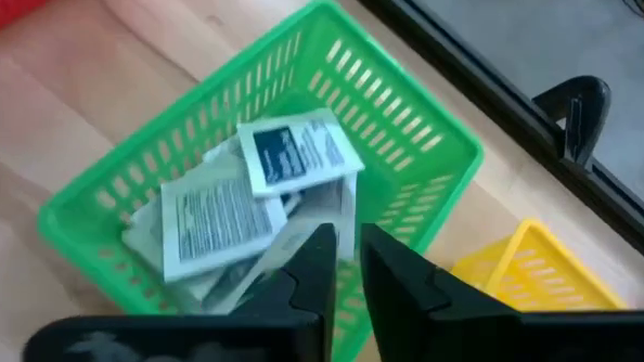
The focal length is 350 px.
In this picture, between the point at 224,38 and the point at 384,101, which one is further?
the point at 224,38

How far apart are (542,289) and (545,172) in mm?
104

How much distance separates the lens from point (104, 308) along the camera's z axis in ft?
0.508

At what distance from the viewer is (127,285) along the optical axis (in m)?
0.114

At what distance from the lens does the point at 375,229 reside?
103 millimetres

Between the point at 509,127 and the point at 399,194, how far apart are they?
0.363 ft

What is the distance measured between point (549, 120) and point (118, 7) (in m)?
0.286

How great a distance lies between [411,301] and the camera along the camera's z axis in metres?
0.070

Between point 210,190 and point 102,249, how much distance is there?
0.048m

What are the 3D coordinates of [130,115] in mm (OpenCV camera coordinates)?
(-99, -34, 182)

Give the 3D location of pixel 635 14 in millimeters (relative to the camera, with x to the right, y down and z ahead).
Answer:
(1896, -1004, 2130)

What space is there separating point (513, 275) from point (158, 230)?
0.186 metres

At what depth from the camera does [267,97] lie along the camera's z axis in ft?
0.620

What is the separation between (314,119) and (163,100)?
83mm

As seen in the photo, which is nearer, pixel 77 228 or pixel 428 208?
pixel 77 228

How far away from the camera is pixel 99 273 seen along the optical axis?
0.362 ft

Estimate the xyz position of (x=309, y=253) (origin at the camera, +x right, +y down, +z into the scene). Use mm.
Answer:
(-3, 17, 84)

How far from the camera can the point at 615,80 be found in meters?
1.876

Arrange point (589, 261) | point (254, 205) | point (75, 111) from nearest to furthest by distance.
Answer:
point (254, 205) → point (75, 111) → point (589, 261)

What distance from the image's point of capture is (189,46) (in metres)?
0.203

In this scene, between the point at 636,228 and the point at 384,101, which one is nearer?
the point at 384,101

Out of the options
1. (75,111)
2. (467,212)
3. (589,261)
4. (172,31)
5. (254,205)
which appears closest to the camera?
(254,205)

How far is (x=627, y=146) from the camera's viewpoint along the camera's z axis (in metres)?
1.742
